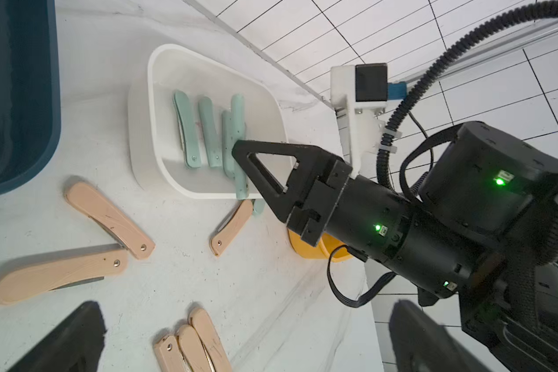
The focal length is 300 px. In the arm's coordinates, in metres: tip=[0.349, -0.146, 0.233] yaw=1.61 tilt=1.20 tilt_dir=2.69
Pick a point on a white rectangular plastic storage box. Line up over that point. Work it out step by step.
White rectangular plastic storage box: pixel (179, 68)
Spot straight below the gripper: (15, 316)
Error right in the picture ≈ 0.082 m
Error up in the picture ≈ 0.249 m
Picture right, in the arm's axes = (cos(yaw), sin(yaw)) = (cos(1.61), sin(1.61)) = (-0.039, 0.999)
Picture up, in the arm's axes = (-sin(yaw), cos(yaw)) = (-0.999, -0.039)
Move = error right × picture right + error up × picture up = 0.082 × (-0.039, 0.999) + 0.249 × (-0.999, -0.039) = (-0.252, 0.072) m
Target = tip + move = (0.349, -0.146) + (-0.252, 0.072) = (0.097, -0.074) m
Length of the move = √((-0.252)² + 0.072²) = 0.262 m
Already lined up (within 0.02 m)? 0.262 ≥ 0.02, so no
